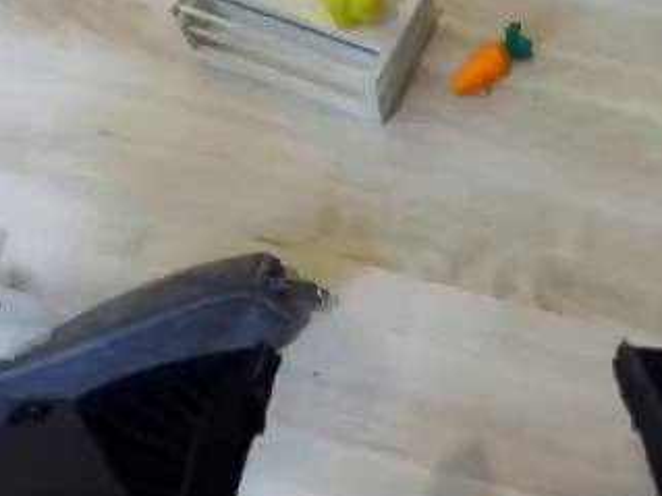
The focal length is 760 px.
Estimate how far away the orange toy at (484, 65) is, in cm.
63.5
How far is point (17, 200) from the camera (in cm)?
62.6
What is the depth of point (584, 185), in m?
0.618
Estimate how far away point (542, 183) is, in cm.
62.0
